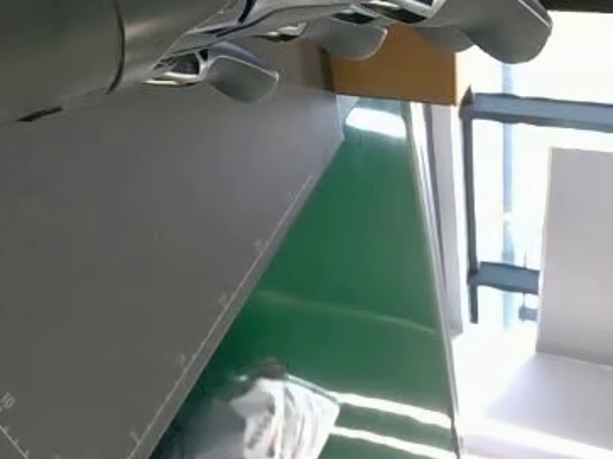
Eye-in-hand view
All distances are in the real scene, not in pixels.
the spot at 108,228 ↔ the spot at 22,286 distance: 4.8 centimeters
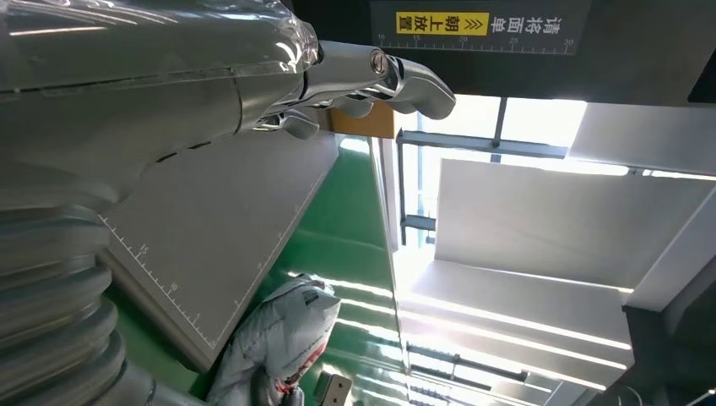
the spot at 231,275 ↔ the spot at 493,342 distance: 398.7 centimeters
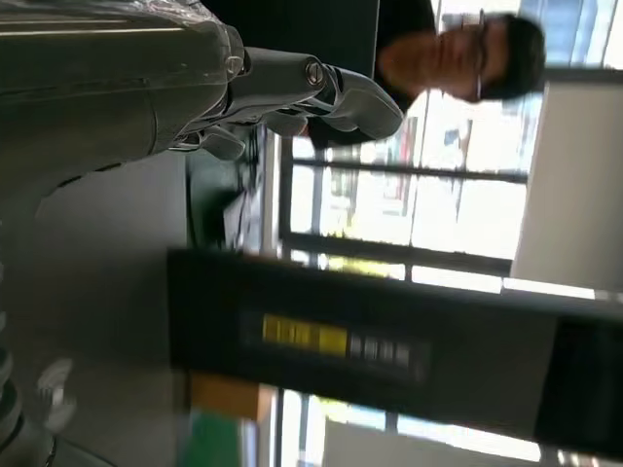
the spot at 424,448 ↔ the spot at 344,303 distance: 292.3 centimeters
